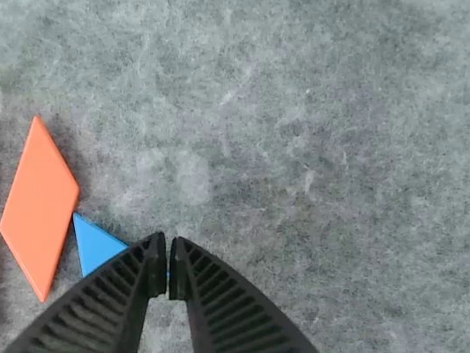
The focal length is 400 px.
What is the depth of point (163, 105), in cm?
17.5
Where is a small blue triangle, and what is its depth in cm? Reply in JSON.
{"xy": [96, 246], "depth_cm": 16.3}
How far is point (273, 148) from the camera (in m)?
0.177
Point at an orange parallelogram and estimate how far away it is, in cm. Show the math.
Position in the image: (40, 205)
Opposite edges: (7, 199), (70, 219)
Span in pixels = sqrt((70 - 7)^2 + (219 - 199)^2) = 66 px
Physical span: about 2.6 cm
Distance = focal length * physical span / span in pixels = 400 * 2.6 / 66 = 15.8 cm
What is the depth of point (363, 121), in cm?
18.1
